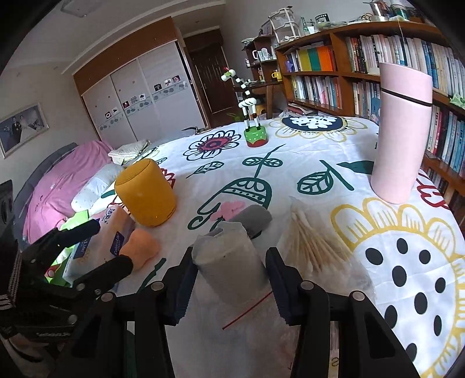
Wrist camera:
**Say the orange sponge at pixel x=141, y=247 is blown leftward. Does it drift toward the middle or the edge of the image?**
the edge

**Seen from the camera, is the motion left or right when the hand shifts sideways from where the orange sponge is to where the white gauze roll is?**
right

**If a depth cutoff kept only the closer of the white gauze roll and the orange sponge, would the white gauze roll be cut out?**
no

